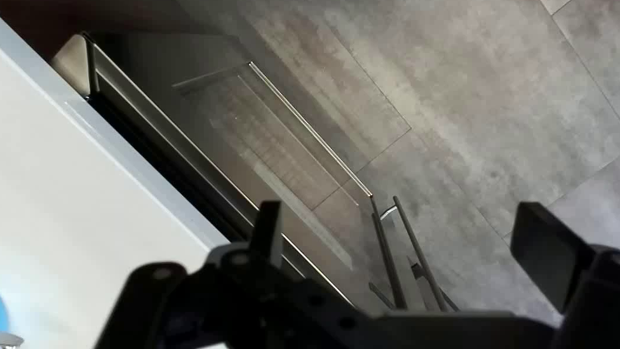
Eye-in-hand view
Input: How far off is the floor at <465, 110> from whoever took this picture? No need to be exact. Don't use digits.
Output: one hundred thirty-six centimetres
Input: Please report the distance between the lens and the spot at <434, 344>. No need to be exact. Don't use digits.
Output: nine centimetres
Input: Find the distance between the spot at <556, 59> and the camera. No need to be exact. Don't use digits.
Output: one hundred thirty centimetres
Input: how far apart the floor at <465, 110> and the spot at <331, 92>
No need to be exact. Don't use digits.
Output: forty-three centimetres
